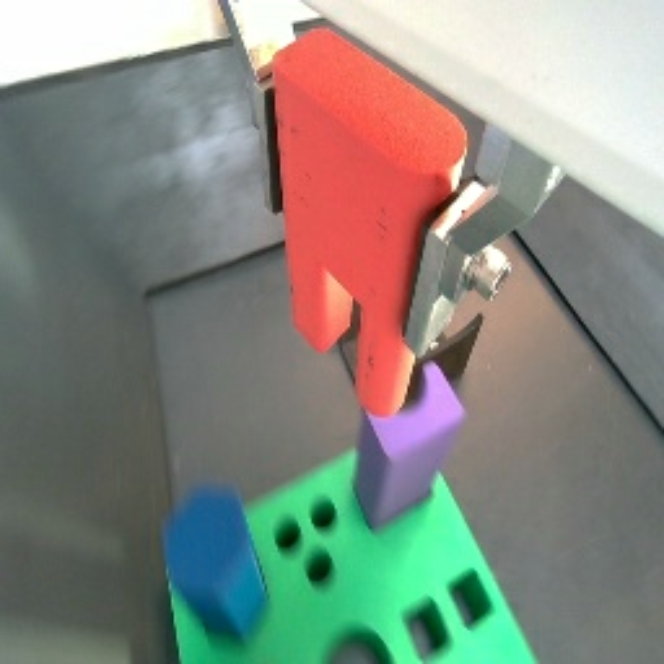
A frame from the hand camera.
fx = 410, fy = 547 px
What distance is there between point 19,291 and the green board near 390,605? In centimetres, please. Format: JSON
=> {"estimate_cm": 37.9}
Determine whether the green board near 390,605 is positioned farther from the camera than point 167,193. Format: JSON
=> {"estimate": false}
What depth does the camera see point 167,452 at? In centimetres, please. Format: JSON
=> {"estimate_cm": 41.3}
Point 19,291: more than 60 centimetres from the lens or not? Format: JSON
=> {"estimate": false}
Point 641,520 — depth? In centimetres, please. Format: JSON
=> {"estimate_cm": 38.6}
